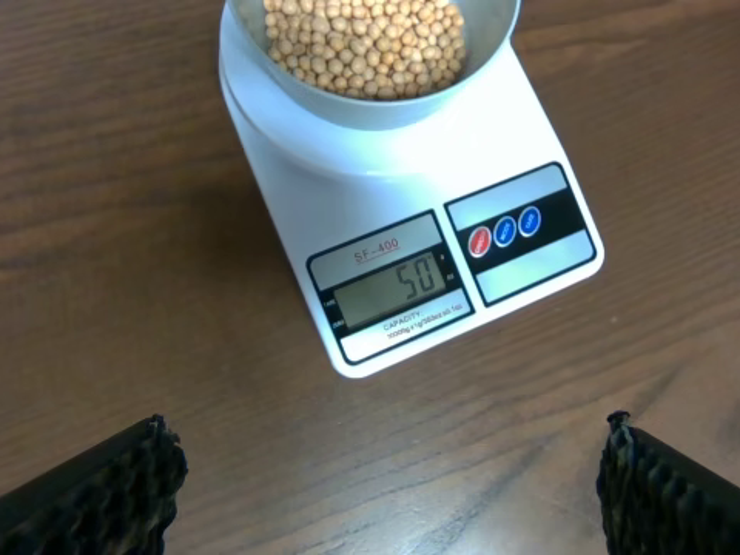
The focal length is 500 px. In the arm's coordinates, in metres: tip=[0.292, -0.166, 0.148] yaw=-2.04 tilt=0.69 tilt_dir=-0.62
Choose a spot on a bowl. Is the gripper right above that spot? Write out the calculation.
Bowl: at (478, 31)
Spot straight below the gripper: (354, 417)
Offset right in the image: about 0.050 m
Offset up in the image: about 0.173 m
Image right, in the arm's axes = (cos(yaw), sin(yaw)) = (cos(-2.04), sin(-2.04)) = (-0.452, -0.892)
Image up, in the arm's axes = (-sin(yaw), cos(yaw)) = (0.892, -0.452)
Move = offset right * image right + offset up * image up = 0.050 * (-0.452, -0.892) + 0.173 * (0.892, -0.452) = (0.132, -0.123) m
New position = tip + move = (0.292, -0.166) + (0.132, -0.123) = (0.424, -0.289) m
Distance to move = sqrt(0.132^2 + (-0.123)^2) = 0.180 m
Lined up (within 0.02 m)? 0.180 >= 0.02, so no
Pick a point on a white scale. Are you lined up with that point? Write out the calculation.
White scale: at (430, 215)
Spot straight below the gripper: (354, 417)
Offset right in the image: about 0.034 m
Offset up in the image: about 0.097 m
Image right, in the arm's axes = (cos(yaw), sin(yaw)) = (cos(-2.04), sin(-2.04)) = (-0.452, -0.892)
Image up, in the arm's axes = (-sin(yaw), cos(yaw)) = (0.892, -0.452)
Move = offset right * image right + offset up * image up = 0.034 * (-0.452, -0.892) + 0.097 * (0.892, -0.452) = (0.071, -0.074) m
New position = tip + move = (0.292, -0.166) + (0.071, -0.074) = (0.363, -0.240) m
Distance to move = sqrt(0.071^2 + (-0.074)^2) = 0.103 m
Lined up (within 0.02 m)? 0.103 >= 0.02, so no
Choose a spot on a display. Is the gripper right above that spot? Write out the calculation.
Display: at (407, 282)
Spot straight below the gripper: (354, 417)
Offset right in the image: about 0.023 m
Offset up in the image: about 0.063 m
Image right, in the arm's axes = (cos(yaw), sin(yaw)) = (cos(-2.04), sin(-2.04)) = (-0.452, -0.892)
Image up, in the arm's axes = (-sin(yaw), cos(yaw)) = (0.892, -0.452)
Move = offset right * image right + offset up * image up = 0.023 * (-0.452, -0.892) + 0.063 * (0.892, -0.452) = (0.046, -0.049) m
New position = tip + move = (0.292, -0.166) + (0.046, -0.049) = (0.338, -0.215) m
Distance to move = sqrt(0.046^2 + (-0.049)^2) = 0.067 m
Lined up (within 0.02 m)? 0.067 >= 0.02, so no
